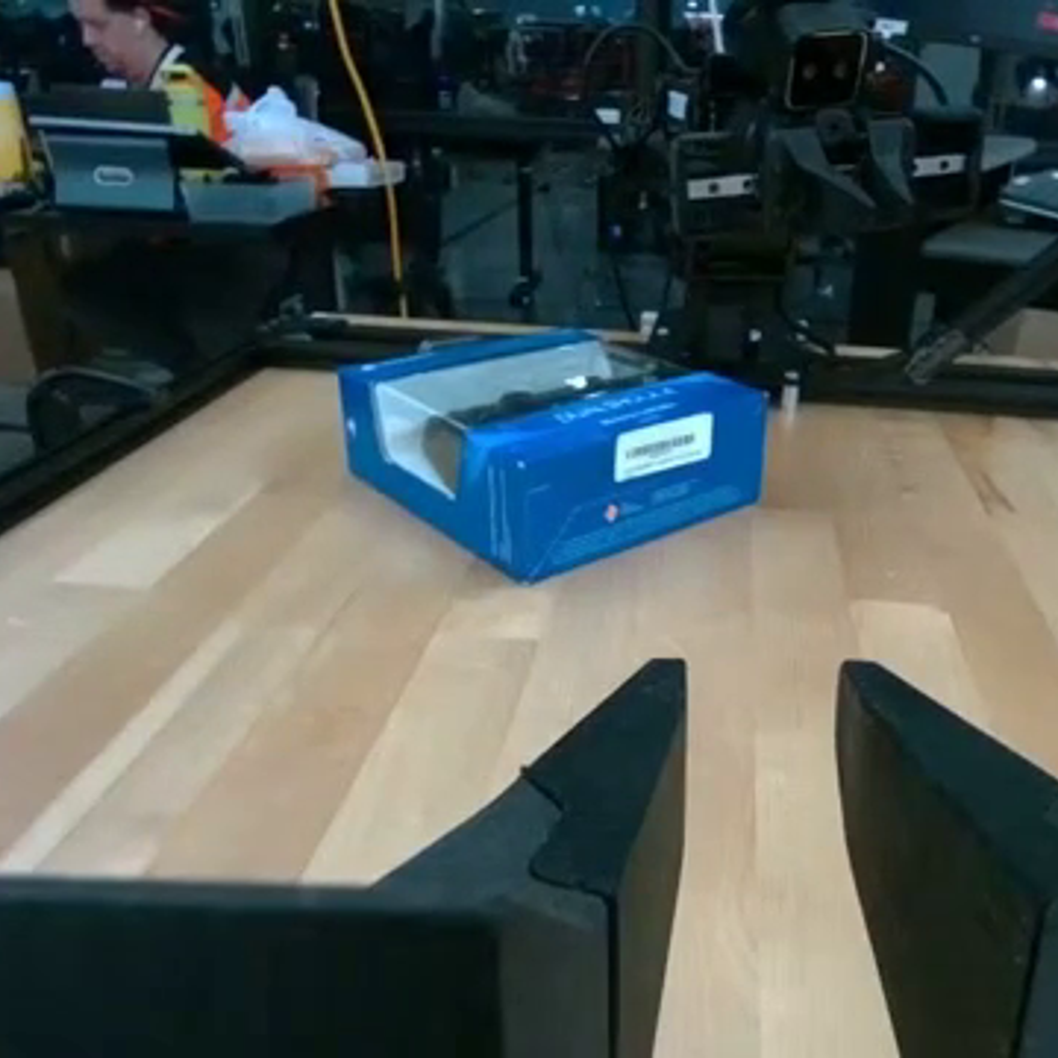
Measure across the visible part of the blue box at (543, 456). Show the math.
Physical size ≈ 23.9 cm
Opposite edges: (359, 476), (765, 433)
Size in the image = √((765 − 359)² + (476 − 433)²) = 408 px
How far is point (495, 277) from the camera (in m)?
3.783
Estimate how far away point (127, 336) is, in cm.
286.5
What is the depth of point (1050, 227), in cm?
118.0
